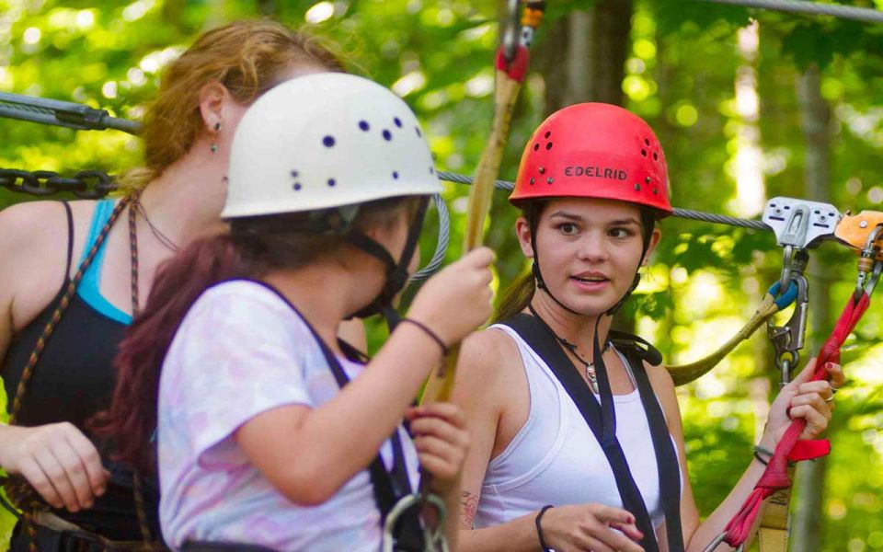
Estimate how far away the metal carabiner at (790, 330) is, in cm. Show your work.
Opposite edges: (799, 248), (779, 385)
True span ≈ 37.7 cm
Apparent span = √((799 - 779)² + (385 - 248)²) = 138 px
Focal length ≈ 2340 px
Depth = focal length · true span / apparent span = 2340 · 37.7 / 138 = 639.3 cm
